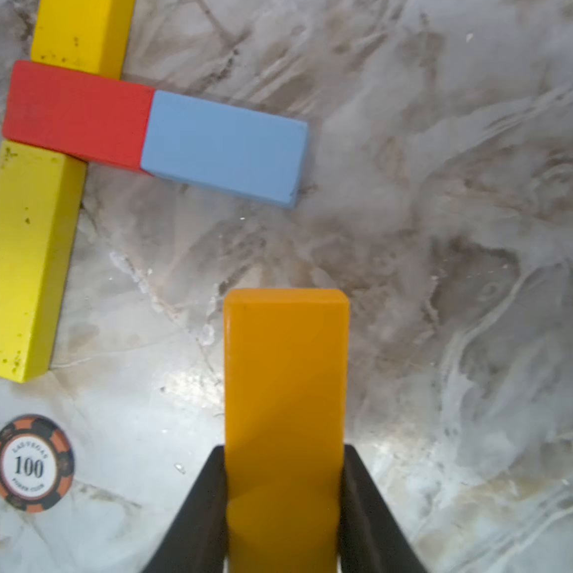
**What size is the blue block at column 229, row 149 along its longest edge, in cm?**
Roughly 6.0 centimetres

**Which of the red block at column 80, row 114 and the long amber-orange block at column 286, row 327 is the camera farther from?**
The red block

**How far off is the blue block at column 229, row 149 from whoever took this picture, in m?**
Roughly 0.124 metres

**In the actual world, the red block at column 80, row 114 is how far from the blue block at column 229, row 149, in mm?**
Roughly 61 millimetres

